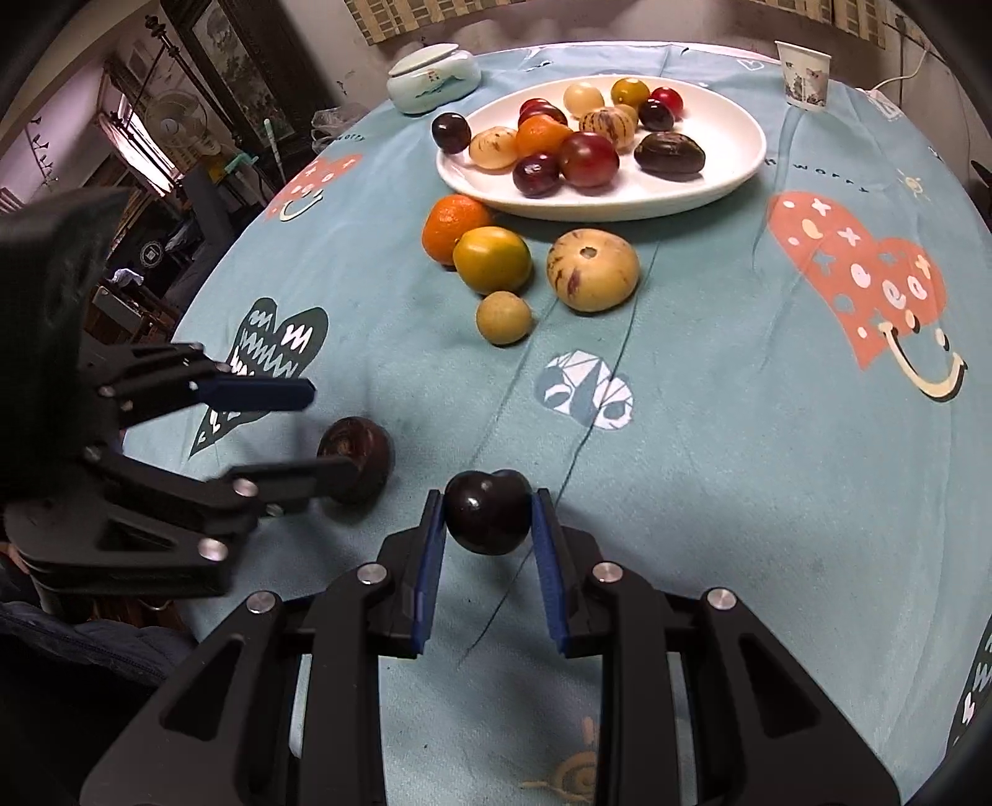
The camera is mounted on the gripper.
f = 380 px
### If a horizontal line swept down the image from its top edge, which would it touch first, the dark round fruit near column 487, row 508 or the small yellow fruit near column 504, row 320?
the small yellow fruit

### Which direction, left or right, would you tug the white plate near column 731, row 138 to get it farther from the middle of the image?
right

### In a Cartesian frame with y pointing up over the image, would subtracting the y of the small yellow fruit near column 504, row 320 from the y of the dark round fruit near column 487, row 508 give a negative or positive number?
negative

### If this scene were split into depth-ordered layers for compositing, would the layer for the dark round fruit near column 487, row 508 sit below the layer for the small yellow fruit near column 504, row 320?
no

